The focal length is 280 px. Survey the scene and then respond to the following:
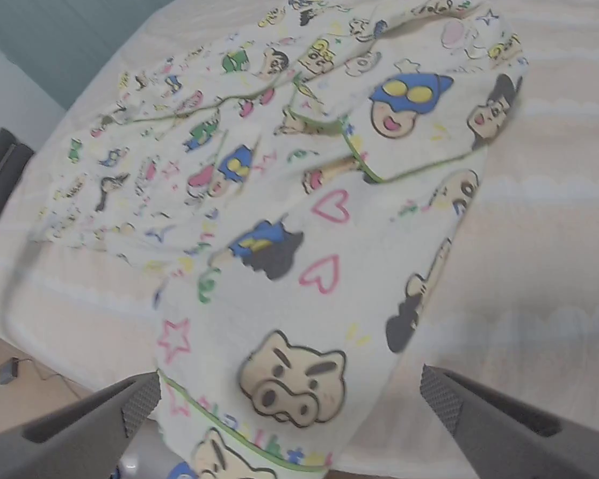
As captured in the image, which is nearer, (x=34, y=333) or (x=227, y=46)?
(x=34, y=333)

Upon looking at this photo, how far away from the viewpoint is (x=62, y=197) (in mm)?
341

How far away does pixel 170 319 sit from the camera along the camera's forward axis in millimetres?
168

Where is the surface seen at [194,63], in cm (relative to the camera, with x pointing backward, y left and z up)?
(-38.3, 16.6, 28.6)

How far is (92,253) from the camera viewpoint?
0.802ft

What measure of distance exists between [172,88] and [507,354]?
1.574 feet

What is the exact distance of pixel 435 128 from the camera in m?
0.16

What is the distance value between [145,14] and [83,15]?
1.405 feet

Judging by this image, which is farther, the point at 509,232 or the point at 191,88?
the point at 191,88

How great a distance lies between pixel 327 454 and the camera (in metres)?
0.11

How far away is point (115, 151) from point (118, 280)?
0.745 feet

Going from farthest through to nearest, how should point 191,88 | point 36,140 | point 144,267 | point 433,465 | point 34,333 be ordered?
point 36,140, point 191,88, point 34,333, point 144,267, point 433,465

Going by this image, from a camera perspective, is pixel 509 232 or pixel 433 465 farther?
pixel 509 232

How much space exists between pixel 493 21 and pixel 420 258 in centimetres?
25.1

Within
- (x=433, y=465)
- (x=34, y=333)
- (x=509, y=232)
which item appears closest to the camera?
(x=433, y=465)

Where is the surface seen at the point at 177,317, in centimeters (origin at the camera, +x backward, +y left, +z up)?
(-16.7, 7.9, -5.1)

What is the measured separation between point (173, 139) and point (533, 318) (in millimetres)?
340

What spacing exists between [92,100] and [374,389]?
88.5 cm

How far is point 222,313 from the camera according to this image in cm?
15.3

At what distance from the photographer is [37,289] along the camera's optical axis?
265 millimetres

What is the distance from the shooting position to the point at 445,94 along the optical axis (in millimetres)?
150

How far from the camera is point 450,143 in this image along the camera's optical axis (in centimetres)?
15.9

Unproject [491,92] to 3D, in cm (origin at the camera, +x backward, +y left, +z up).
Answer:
(-14.3, -12.2, 9.1)
